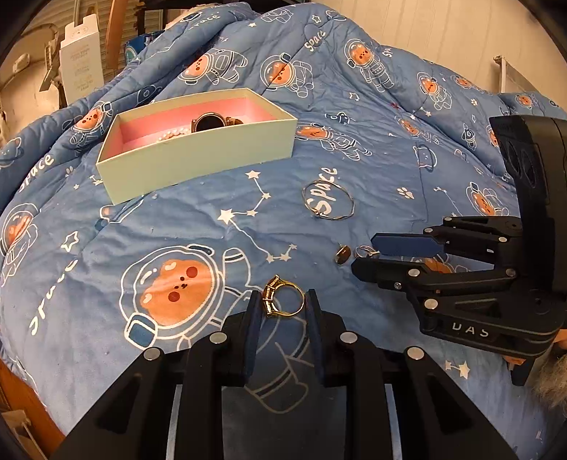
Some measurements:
In this picture, how far from the camera is the blue quilt @ (358, 147) in centimetres? Number only.
28.0
Say the depth of the spot at (333, 107). Use centimetres. Number only.
37.0
Need depth of the spot at (255, 70) from the camera. Use centimetres. Number only.
31.1
depth of the spot at (394, 284)
Use centimetres. Number only.
12.0
In this image, is the spot at (198, 234) over 38 centimetres away from the camera? Return a boolean.
False
